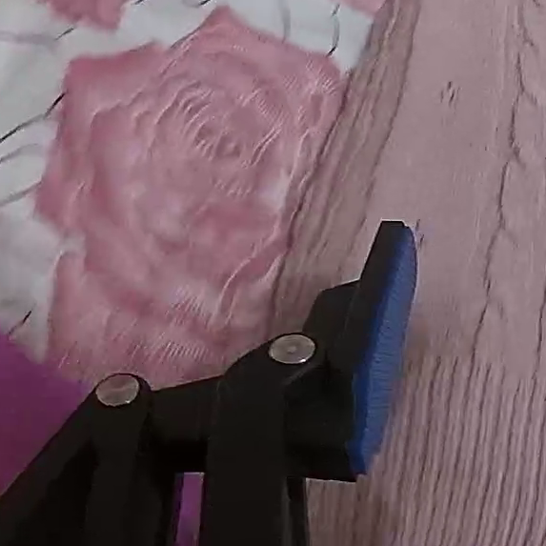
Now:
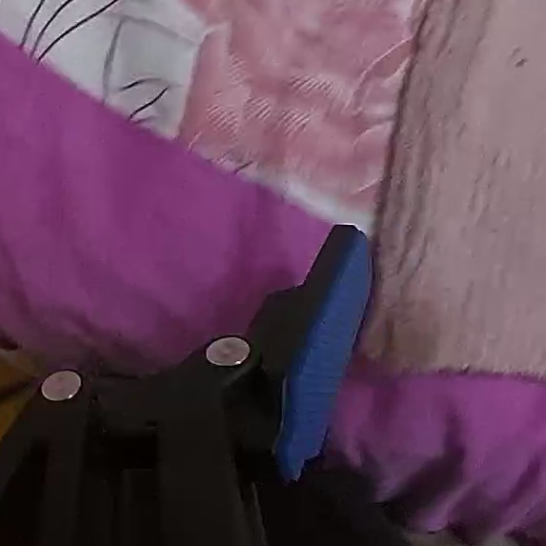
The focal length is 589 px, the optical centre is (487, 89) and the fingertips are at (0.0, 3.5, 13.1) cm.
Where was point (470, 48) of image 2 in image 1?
[348, 237]
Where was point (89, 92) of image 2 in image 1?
out of view
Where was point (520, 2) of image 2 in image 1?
[423, 161]
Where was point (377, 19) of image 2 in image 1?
[246, 212]
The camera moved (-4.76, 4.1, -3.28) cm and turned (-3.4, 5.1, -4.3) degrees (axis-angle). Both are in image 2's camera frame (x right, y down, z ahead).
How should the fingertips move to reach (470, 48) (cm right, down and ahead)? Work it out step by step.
In image 1: (348, 237)
Lens distortion: small
Without the rotation = (348, 237) rotated by (3.4, -5.1, 4.3) degrees = (284, 191)
Shift in x = 284 - 470 = -186 px
Pixels from centre = 284 - 487 = -203 px
Depth = (focal length · move right - pixels from centre · move ahead) / shift = (589 · (-4.76) - (-203) · (-3.28)) / (-186) = (-2803.64 - 665.84) / (-186) = -3469.48 / (-186) = 18.7 cm
Right of the camera = (x - centre x) · depth / focal length = (470 - 487) · 18.7 / 589 = -0.5 cm
Down from the camera = (y - centre y) · depth / focal length = (48 - 89) · 18.7 / 589 = -1.3 cm
From the fingertips = (right, down, depth) - fingertips = (-0.5, -1.3, 18.7) - (0.0, 3.5, 13.1) = (-0.5, -4.8, 5.6) cm
Would the fingertips close on that exact spot? no
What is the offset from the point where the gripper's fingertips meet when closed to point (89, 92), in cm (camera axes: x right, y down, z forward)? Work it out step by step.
In image 1: out of view, so can't triangulate
Depth by eye ≈ 12.4 cm
Right of the camera ≈ -10.1 cm
Down from the camera ≈ 0.1 cm
From the fingertips = (right, down, depth) - fingertips = (-10.1, 0.1, 12.4) - (0.0, 3.5, 13.1) = (-10.1, -3.4, -0.7) cm
Would the fingertips close on that exact spot? no
